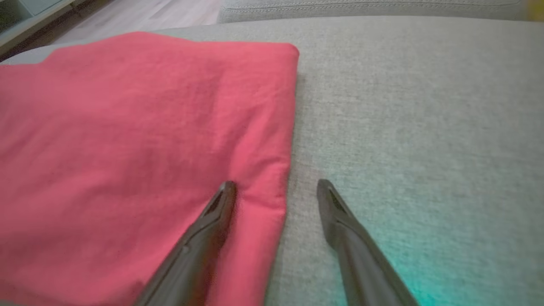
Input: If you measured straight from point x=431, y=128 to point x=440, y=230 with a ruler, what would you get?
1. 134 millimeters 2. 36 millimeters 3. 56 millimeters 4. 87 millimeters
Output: 3.
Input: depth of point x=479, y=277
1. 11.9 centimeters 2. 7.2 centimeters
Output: 2.
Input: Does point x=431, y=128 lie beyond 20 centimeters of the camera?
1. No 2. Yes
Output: 1.
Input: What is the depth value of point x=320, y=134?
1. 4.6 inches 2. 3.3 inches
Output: 1.
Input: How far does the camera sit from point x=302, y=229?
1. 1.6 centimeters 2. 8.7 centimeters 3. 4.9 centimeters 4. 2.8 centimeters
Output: 2.
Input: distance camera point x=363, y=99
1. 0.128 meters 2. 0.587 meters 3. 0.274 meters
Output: 1.
